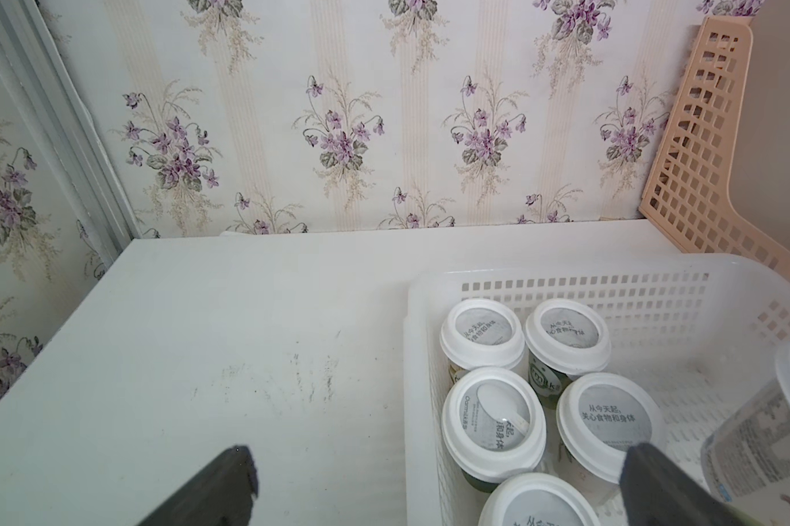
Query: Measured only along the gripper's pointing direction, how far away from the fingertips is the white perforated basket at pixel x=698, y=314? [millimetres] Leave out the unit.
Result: 247
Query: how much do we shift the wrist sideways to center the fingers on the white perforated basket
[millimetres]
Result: right by 253
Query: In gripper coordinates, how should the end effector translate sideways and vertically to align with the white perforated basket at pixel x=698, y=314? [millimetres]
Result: right by 253, then down by 141
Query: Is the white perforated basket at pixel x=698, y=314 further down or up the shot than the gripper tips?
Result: up
